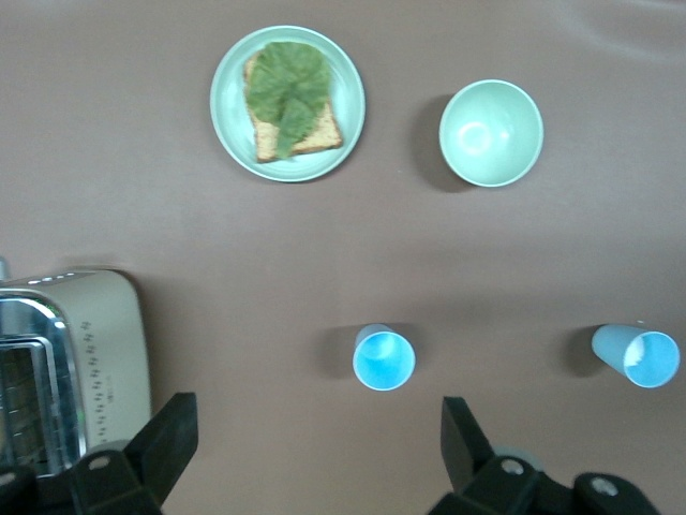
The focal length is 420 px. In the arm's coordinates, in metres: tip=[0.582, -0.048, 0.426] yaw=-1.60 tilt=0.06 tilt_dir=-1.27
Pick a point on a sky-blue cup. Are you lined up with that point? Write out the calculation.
Sky-blue cup: at (385, 359)
Spot straight below the gripper: (322, 285)
Offset right in the image ≈ 0.087 m
Offset up in the image ≈ -0.107 m
Image right, in the arm's axes = (cos(yaw), sin(yaw)) = (cos(-1.60), sin(-1.60)) = (-0.029, -1.000)
Image up, in the arm's axes = (-sin(yaw), cos(yaw)) = (1.000, -0.029)
Move = offset right × image right + offset up × image up = 0.087 × (-0.029, -1.000) + (-0.107) × (1.000, -0.029) = (-0.110, -0.084) m
Goal = tip + move = (0.582, -0.048) + (-0.110, -0.084) = (0.472, -0.132) m
Distance to move = √((-0.110)² + (-0.084)²) = 0.138 m
Lined up (within 0.02 m)? 0.138 ≥ 0.02, so no
